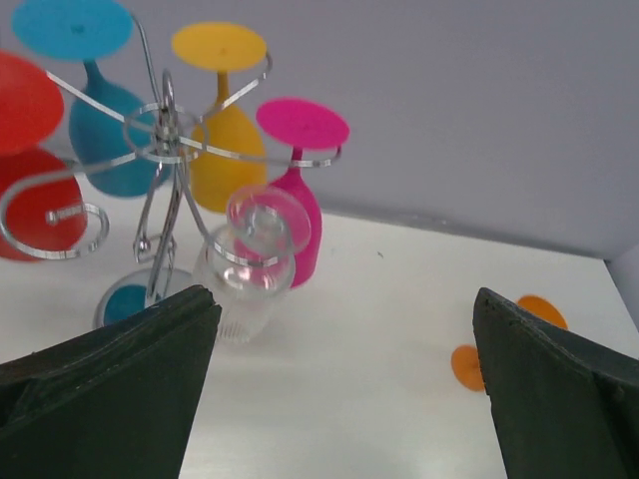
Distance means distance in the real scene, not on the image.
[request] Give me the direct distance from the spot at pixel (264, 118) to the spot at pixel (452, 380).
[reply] It's about 19.5 inches.
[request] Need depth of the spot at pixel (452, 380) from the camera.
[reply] Somewhere near 25.2 inches.
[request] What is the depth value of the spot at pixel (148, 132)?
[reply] 12.5 inches from the camera.
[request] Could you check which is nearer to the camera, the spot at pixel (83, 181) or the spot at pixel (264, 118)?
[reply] The spot at pixel (264, 118) sits closer.
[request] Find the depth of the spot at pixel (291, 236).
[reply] The depth is 11.1 inches.
